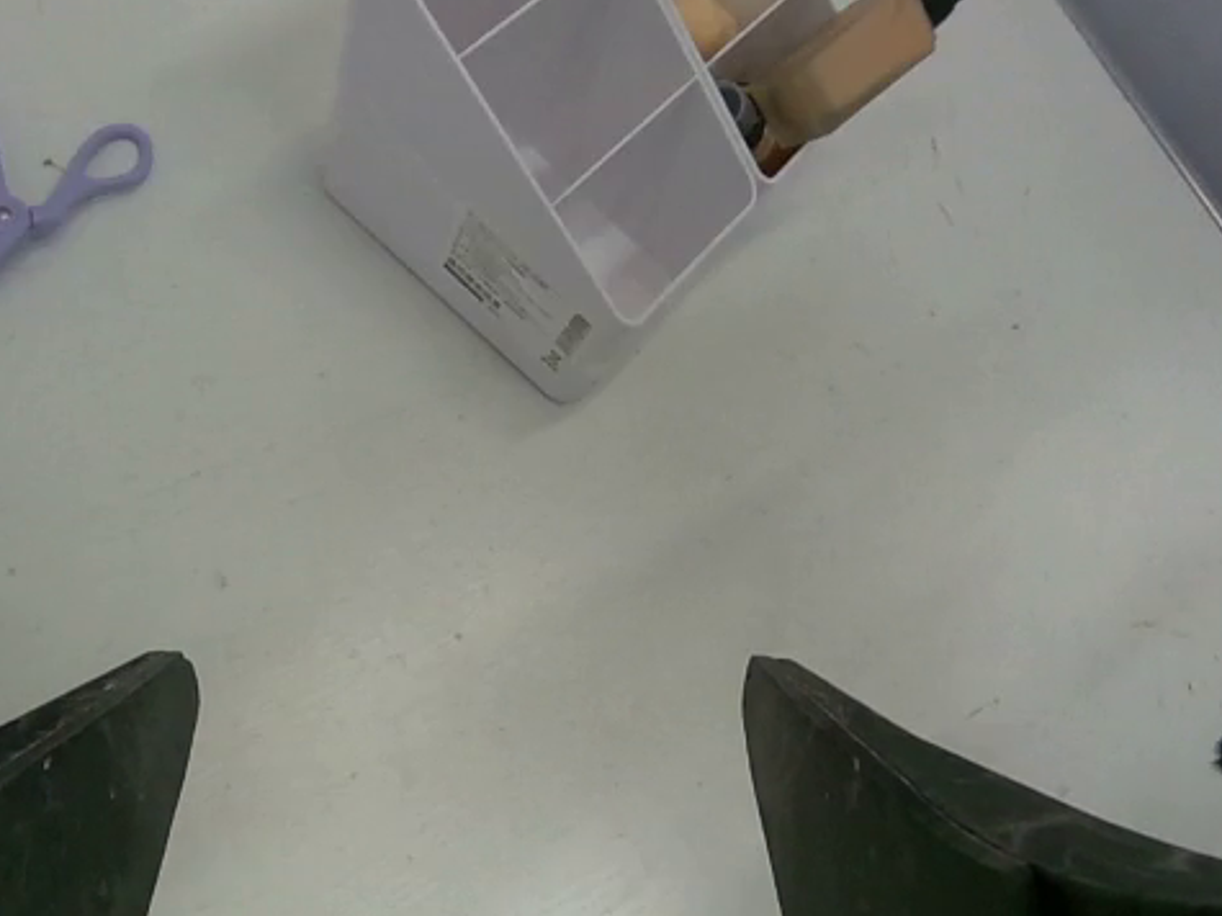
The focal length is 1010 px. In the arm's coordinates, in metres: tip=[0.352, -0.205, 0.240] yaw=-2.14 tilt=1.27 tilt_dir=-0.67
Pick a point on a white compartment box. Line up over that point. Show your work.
White compartment box: pixel (523, 207)
Spot straight below the gripper: (297, 837)
Gap right in the image ≈ 0.050 m
Gap up in the image ≈ 0.202 m
Image right, in the arm's axes = (cos(yaw), sin(yaw)) = (cos(-2.14), sin(-2.14)) = (-0.539, -0.842)
Image up, in the arm's axes = (-sin(yaw), cos(yaw)) = (0.842, -0.539)
Move = gap right * image right + gap up * image up = 0.050 * (-0.539, -0.842) + 0.202 * (0.842, -0.539) = (0.143, -0.151) m
New position = tip + move = (0.352, -0.205) + (0.143, -0.151) = (0.495, -0.356) m
Distance to move = sqrt(0.143^2 + (-0.151)^2) = 0.208 m
Lined up before moving (within 0.02 m)? 0.208 >= 0.02, so no
